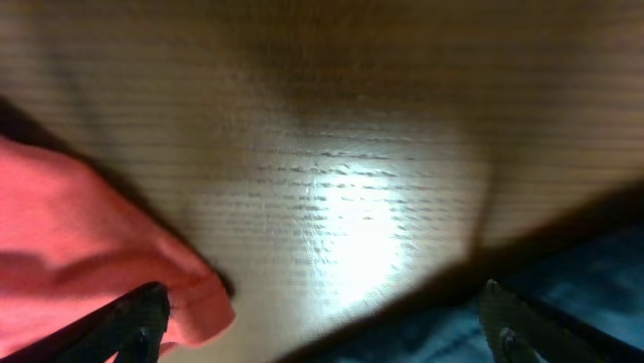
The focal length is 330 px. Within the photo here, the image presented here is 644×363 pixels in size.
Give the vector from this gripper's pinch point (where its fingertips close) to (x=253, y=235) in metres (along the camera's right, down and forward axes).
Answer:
(-0.021, -0.018, 0.003)

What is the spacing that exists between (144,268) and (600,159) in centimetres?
13.2

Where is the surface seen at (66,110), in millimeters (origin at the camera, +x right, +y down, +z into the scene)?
(-61, -17, 77)

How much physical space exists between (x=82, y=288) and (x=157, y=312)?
2.8 cm

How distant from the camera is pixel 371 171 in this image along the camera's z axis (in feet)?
0.284

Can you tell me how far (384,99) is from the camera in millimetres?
76

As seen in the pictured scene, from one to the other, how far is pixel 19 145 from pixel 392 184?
9.3 centimetres

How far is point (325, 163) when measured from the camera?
0.279 feet

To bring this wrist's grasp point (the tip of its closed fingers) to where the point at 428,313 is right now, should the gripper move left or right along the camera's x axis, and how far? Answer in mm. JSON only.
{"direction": "right", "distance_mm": 37}

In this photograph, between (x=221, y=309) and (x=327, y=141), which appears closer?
(x=327, y=141)

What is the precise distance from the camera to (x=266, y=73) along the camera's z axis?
0.239 ft

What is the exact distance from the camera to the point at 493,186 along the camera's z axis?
0.089 m

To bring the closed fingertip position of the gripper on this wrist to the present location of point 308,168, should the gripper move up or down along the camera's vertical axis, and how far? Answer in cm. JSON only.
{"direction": "up", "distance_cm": 3.7}

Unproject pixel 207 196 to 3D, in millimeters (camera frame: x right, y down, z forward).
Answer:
(-32, 4, 90)

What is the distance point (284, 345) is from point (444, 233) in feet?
0.252

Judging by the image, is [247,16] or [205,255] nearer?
[247,16]

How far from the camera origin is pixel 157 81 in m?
0.074

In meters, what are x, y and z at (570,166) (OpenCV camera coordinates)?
(0.065, -0.004, 0.086)

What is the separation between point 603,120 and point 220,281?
11.7 cm

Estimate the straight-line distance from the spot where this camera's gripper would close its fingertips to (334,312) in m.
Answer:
0.025

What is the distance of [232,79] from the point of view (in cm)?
7.4

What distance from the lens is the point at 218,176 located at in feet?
0.286

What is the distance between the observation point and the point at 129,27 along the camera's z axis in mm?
68

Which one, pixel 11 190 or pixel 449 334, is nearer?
pixel 11 190
